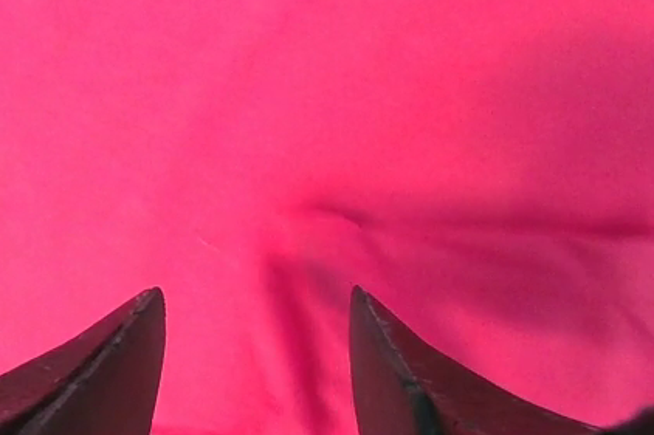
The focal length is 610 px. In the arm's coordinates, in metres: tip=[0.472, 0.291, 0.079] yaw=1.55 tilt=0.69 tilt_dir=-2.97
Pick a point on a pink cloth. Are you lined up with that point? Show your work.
Pink cloth: pixel (457, 87)
Going straight down, the gripper lands at: (288, 253)
Offset right in the image ≈ 0.052 m
Offset up in the image ≈ 0.053 m
Image right, in the arm's axes = (cos(yaw), sin(yaw)) = (cos(1.55), sin(1.55)) = (0.021, 1.000)
Image up, in the arm's axes = (-sin(yaw), cos(yaw)) = (-1.000, 0.021)
Move = offset right × image right + offset up × image up = 0.052 × (0.021, 1.000) + 0.053 × (-1.000, 0.021) = (-0.052, 0.053) m
Target = tip + move = (0.472, 0.291) + (-0.052, 0.053) = (0.420, 0.344) m
Distance to move = √((-0.052)² + 0.053²) = 0.074 m
Lined up (within 0.02 m)? 0.074 ≥ 0.02, so no
